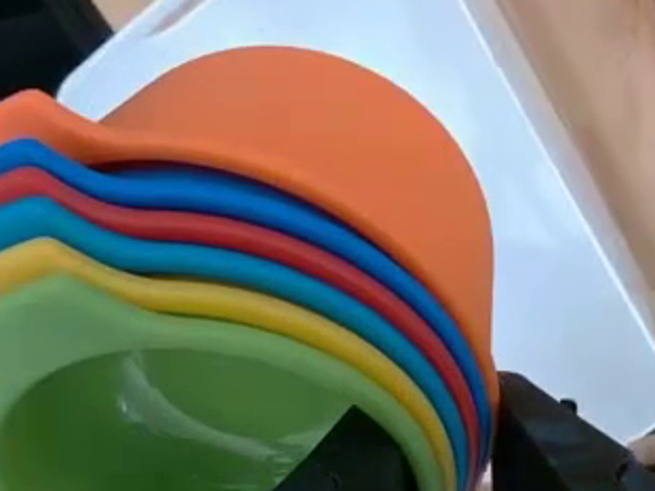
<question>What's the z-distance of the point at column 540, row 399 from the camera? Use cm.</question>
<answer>9.1 centimetres</answer>
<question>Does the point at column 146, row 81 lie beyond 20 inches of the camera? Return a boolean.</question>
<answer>false</answer>
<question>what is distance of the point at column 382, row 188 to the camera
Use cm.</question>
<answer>9.2 centimetres</answer>
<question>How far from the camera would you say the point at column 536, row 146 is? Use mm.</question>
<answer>182 millimetres</answer>
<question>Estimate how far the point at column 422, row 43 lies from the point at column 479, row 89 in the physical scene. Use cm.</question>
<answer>1.9 centimetres</answer>
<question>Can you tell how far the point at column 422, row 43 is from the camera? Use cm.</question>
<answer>18.3 centimetres</answer>
